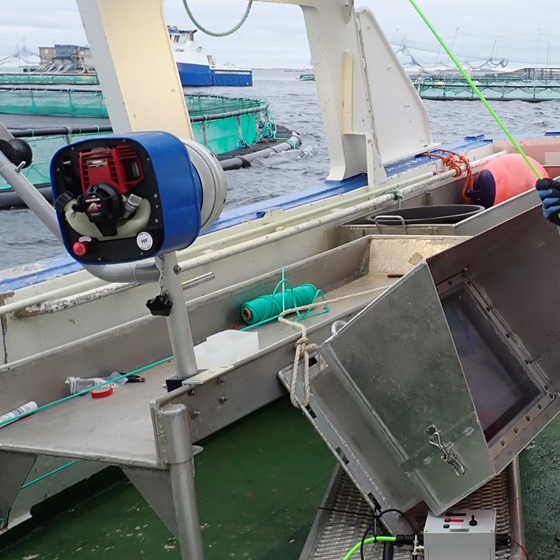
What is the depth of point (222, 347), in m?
2.674
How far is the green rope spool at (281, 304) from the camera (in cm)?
337.7
